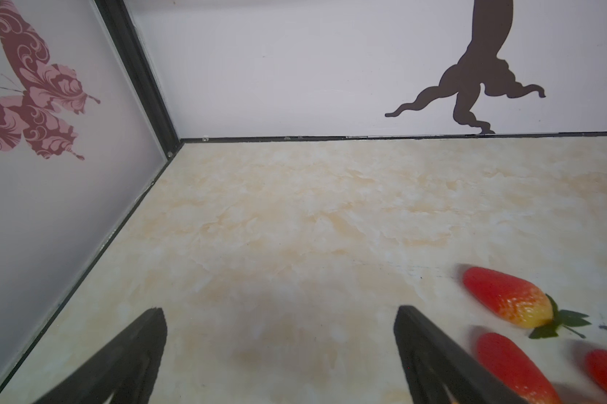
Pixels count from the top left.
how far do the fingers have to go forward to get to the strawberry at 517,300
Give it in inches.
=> approximately 3.1 in
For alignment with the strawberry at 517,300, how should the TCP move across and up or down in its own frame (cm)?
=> right 20.2 cm and down 8.4 cm
